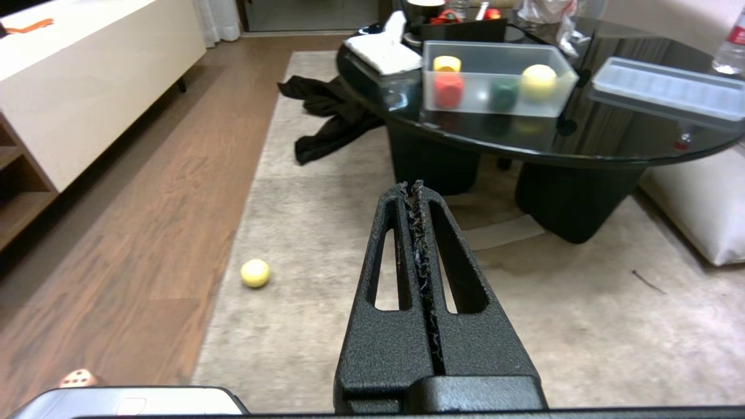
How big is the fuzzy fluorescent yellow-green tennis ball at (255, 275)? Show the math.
Real size ≈ 6.7 cm
Endpoints: (255, 259), (255, 287)
Size in pixels = 287 - 259 = 28 px
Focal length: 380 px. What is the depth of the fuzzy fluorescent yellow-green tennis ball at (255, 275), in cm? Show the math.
Depth = focal length · real size / size in pixels = 380 · 6.7 / 28 = 90.9 cm
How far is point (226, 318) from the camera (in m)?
0.86
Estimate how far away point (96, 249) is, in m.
1.02
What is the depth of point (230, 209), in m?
1.15
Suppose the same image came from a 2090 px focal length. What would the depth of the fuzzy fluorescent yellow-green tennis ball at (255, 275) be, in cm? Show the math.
Depth = focal length · real size / size in pixels = 2090 · 6.7 / 28 = 500.1 cm
